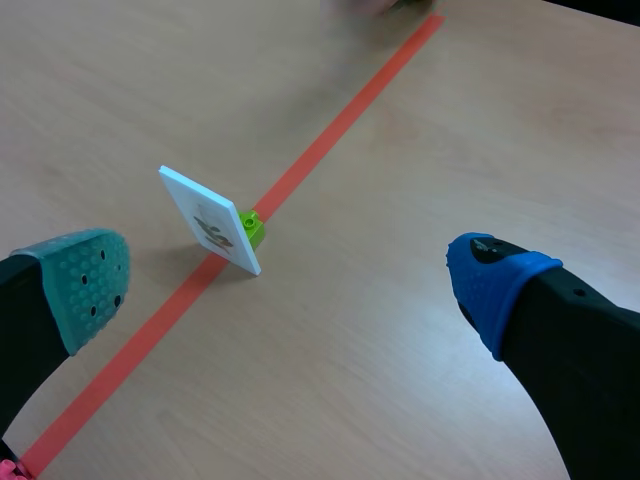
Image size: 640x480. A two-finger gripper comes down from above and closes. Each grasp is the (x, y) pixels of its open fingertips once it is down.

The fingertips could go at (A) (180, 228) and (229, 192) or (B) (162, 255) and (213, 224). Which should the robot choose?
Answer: A

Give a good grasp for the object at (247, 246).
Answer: [[166, 194], [250, 236]]

